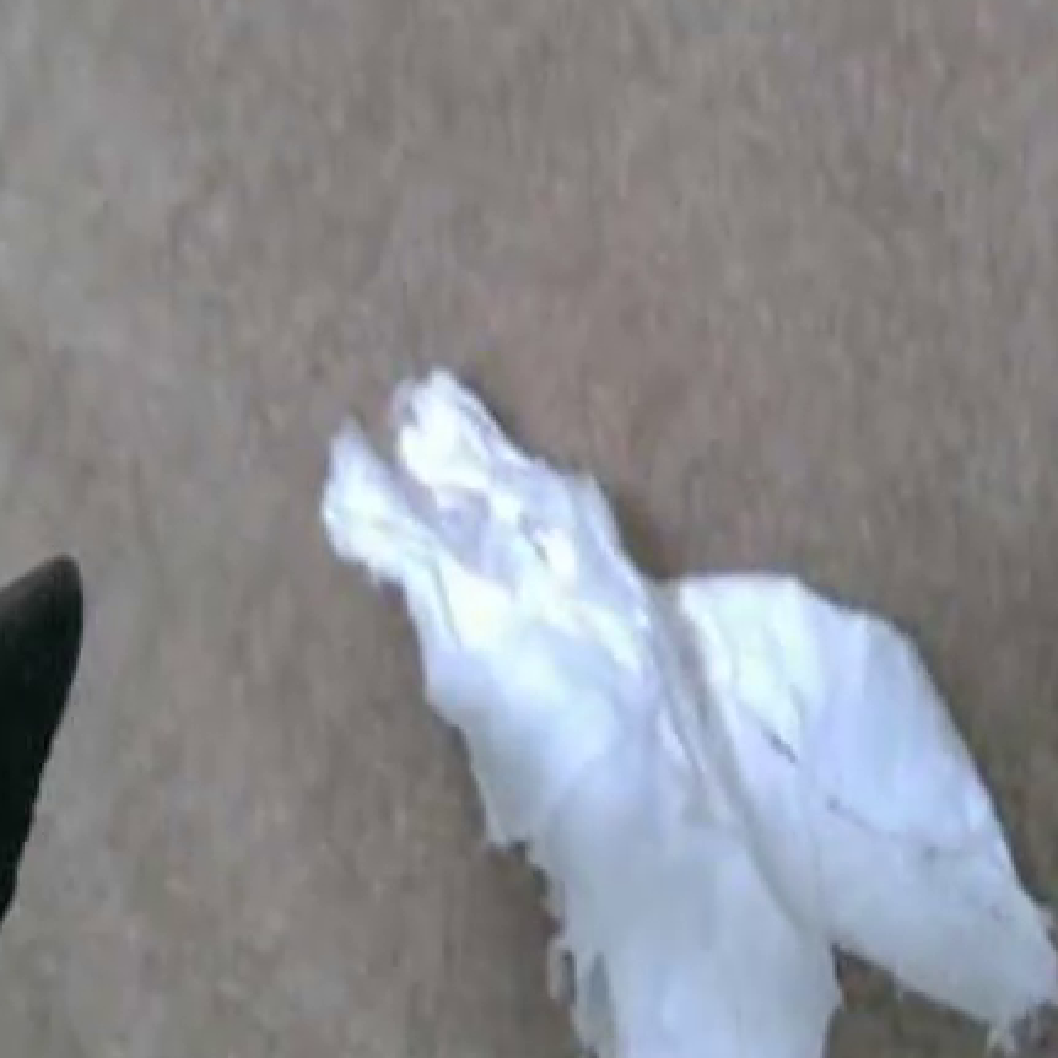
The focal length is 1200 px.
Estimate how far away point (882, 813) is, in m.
0.163
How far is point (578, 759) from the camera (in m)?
0.165
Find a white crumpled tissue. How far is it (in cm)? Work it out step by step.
Position in the image: (683, 811)
Edge pixels: (491, 840), (943, 704)
Apparent size = sqrt((943 - 491)^2 + (840 - 704)^2) = 472 px
Real size: about 6.4 cm
Depth = focal length * real size / apparent size = 1200 * 6.4 / 472 = 16.3 cm
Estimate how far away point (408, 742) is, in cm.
18.2
